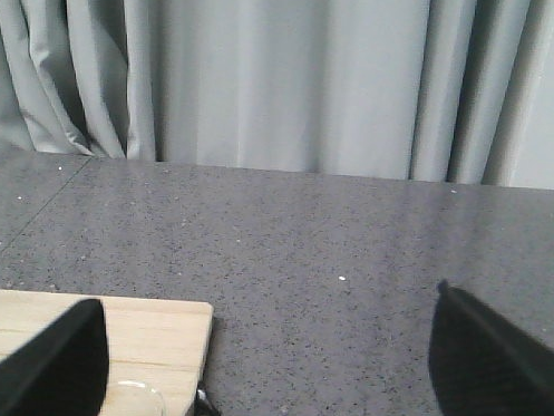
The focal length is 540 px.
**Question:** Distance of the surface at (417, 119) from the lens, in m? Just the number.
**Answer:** 0.709

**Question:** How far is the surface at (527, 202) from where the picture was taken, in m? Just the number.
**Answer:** 0.696

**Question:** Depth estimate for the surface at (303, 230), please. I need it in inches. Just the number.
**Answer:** 23.8

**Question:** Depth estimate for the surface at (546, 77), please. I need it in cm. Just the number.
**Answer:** 66.3

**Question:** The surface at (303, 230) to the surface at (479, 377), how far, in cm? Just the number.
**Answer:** 50.8

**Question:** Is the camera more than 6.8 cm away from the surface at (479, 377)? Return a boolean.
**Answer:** True

